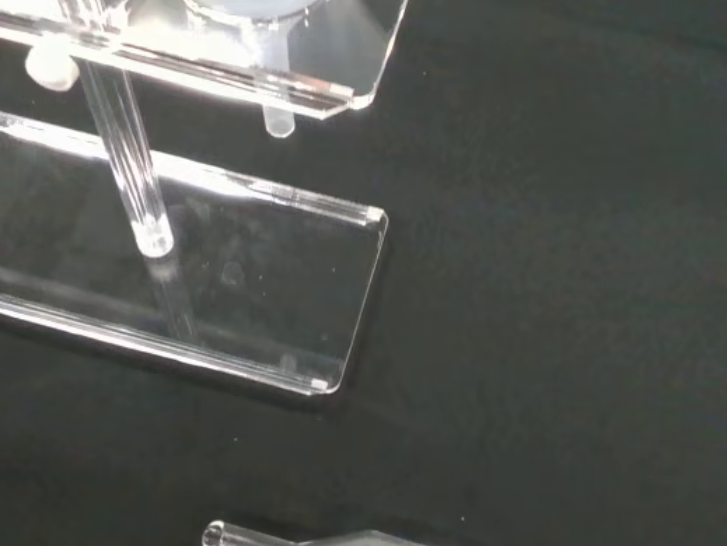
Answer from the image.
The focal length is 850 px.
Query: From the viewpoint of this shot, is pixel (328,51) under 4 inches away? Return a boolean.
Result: false
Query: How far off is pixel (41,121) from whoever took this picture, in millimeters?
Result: ~427 millimeters
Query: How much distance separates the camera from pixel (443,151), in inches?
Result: ~17.1 inches
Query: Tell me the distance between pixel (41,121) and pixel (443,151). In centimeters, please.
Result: ~20.1 centimeters
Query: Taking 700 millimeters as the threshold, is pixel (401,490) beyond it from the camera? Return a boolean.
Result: false
